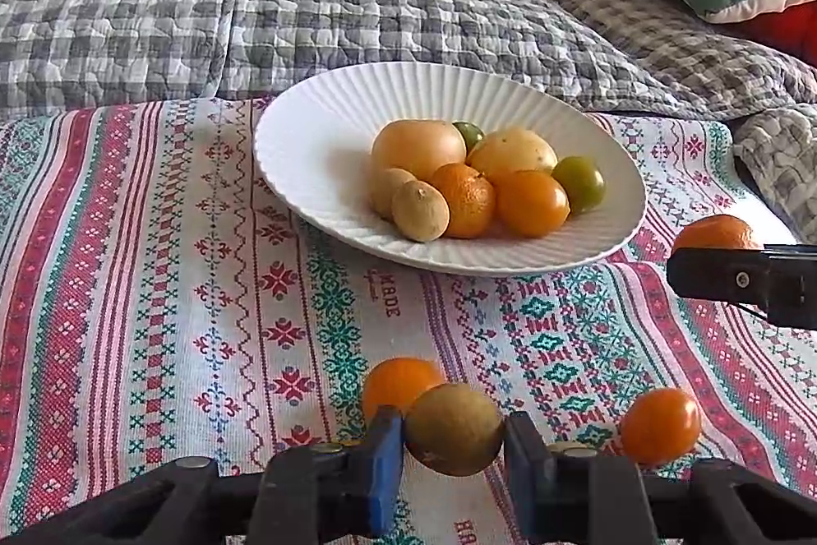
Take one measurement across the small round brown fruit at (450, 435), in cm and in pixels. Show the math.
Real size ≈ 2.2 cm
Edges: (432, 468), (477, 390)
Apparent size = √((477 − 432)² + (468 − 390)²) = 90 px
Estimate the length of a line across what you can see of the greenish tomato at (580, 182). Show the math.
Real size ≈ 3.0 cm
Edges: (567, 157), (594, 207)
Apparent size = √((594 − 567)² + (207 − 157)²) = 57 px
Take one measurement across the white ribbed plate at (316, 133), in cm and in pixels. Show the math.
Real size ≈ 20.7 cm
Edges: (254, 132), (644, 207)
Apparent size = √((644 − 254)² + (207 − 132)²) = 397 px
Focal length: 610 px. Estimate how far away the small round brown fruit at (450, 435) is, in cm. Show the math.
Distance = focal length × real size / apparent size = 610 × 2.2 / 90 = 14.9 cm
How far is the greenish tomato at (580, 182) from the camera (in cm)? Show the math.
Distance = focal length × real size / apparent size = 610 × 3.0 / 57 = 32.1 cm
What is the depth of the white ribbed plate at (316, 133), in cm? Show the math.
Distance = focal length × real size / apparent size = 610 × 20.7 / 397 = 31.8 cm
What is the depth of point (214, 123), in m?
0.345
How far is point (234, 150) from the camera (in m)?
0.338
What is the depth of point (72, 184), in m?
0.299
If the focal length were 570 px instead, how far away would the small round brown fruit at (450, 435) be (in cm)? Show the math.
Distance = focal length × real size / apparent size = 570 × 2.2 / 90 = 13.9 cm
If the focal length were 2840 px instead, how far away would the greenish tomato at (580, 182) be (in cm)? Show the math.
Distance = focal length × real size / apparent size = 2840 × 3.0 / 57 = 149.5 cm
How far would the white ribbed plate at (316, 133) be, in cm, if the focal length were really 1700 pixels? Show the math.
Distance = focal length × real size / apparent size = 1700 × 20.7 / 397 = 88.6 cm
